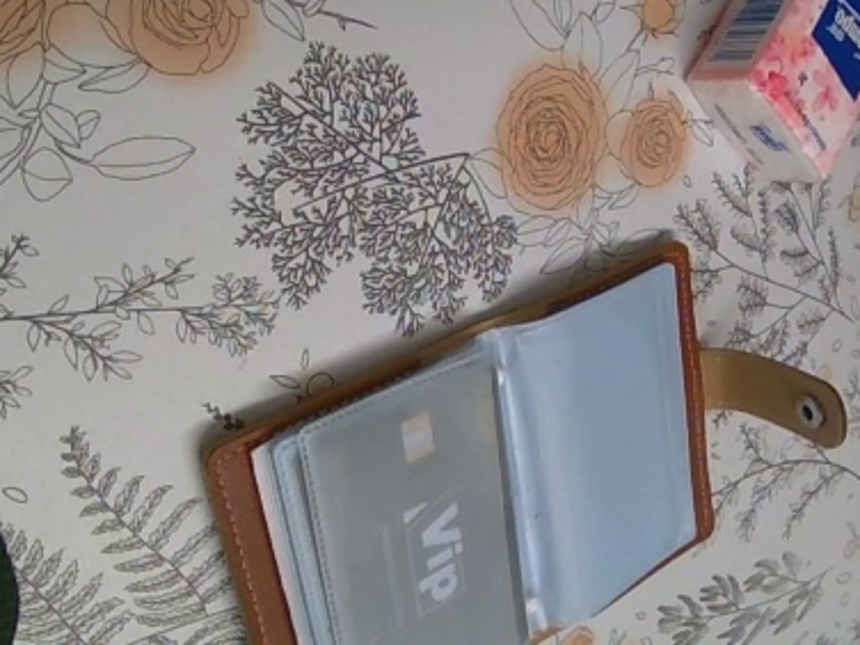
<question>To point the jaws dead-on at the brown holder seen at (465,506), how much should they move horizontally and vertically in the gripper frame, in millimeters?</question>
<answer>right: 8 millimeters; down: 90 millimeters</answer>
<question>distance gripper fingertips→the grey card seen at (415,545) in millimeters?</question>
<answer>about 132 millimeters</answer>
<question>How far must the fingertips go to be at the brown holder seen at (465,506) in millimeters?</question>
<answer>about 138 millimeters</answer>
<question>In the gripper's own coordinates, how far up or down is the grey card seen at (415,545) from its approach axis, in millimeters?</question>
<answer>down: 93 millimeters</answer>
